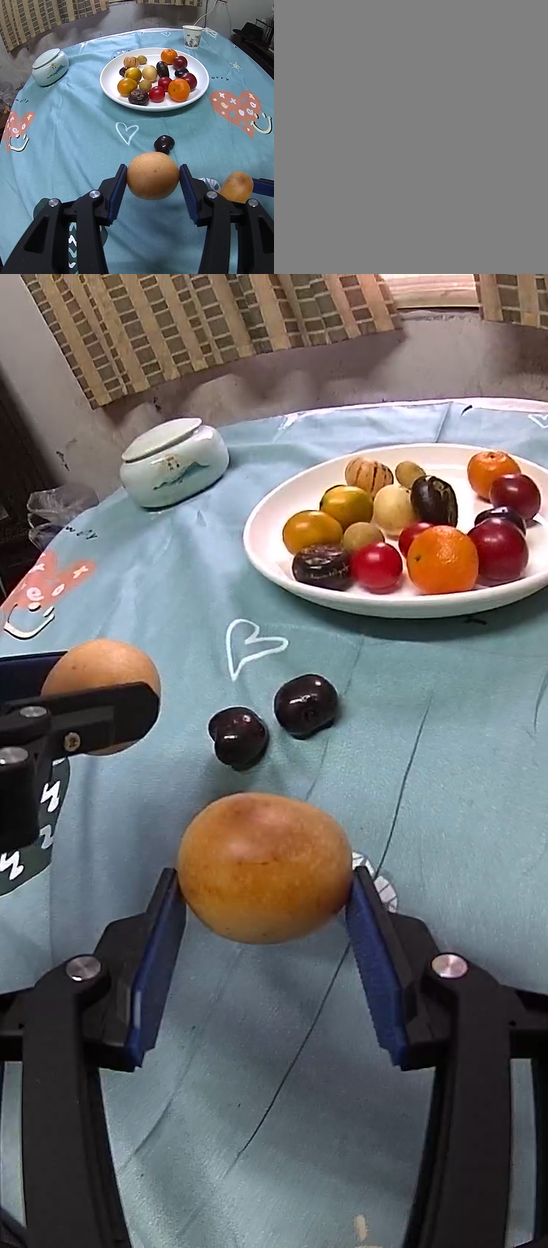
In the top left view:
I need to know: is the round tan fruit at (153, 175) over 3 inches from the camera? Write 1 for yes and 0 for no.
1
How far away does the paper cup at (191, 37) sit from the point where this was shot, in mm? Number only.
367
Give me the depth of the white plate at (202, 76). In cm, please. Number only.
29.2
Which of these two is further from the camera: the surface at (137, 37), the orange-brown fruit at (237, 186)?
surface at (137, 37)
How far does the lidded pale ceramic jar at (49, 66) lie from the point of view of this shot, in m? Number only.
0.333
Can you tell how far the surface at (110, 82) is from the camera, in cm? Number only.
32.1
